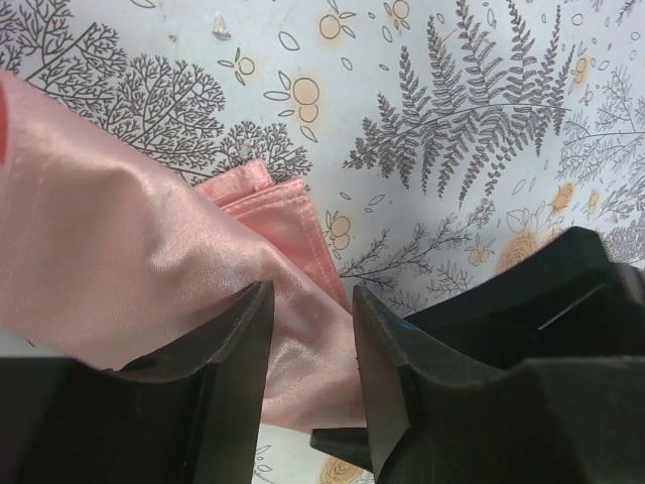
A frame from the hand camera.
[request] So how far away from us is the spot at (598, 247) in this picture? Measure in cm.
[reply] 13.6
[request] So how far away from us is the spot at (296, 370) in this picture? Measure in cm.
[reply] 16.4
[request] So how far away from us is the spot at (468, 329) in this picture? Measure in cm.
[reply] 16.2
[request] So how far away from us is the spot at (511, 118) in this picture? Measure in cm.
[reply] 21.1
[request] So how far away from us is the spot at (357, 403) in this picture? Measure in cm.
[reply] 17.9
